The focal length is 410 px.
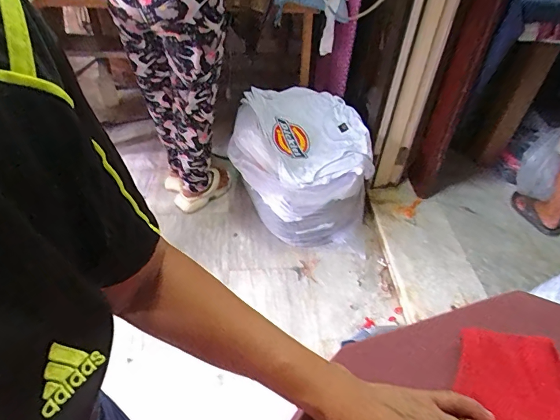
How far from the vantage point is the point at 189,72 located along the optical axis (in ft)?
4.144

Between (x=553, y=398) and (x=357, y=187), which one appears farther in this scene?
(x=357, y=187)

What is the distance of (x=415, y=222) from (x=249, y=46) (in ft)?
4.331

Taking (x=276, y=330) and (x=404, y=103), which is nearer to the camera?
(x=276, y=330)

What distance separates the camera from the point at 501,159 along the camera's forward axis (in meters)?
1.865

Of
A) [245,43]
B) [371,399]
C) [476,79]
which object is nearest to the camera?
[371,399]

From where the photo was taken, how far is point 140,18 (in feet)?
3.737

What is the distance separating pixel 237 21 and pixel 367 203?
1261mm

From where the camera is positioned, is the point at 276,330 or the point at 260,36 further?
the point at 260,36

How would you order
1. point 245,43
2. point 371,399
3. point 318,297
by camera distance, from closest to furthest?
point 371,399 < point 318,297 < point 245,43

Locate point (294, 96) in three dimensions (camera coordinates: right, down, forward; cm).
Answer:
(5.8, -44.4, 160.2)

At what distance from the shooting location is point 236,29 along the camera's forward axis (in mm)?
2206

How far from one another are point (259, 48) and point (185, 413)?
1.851 metres

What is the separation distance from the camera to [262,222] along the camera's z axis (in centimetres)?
158.4

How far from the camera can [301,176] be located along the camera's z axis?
1360 millimetres

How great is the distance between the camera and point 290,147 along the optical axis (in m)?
1.512

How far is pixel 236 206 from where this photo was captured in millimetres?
1687

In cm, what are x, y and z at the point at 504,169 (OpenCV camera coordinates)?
(103.8, -18.6, 190.0)

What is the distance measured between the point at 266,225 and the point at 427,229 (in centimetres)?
62.6

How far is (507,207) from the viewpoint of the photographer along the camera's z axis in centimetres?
175.5

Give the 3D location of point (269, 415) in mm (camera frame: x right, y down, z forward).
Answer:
(-28, 560, 1117)

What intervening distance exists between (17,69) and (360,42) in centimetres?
164.0

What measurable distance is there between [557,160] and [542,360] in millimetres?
1418
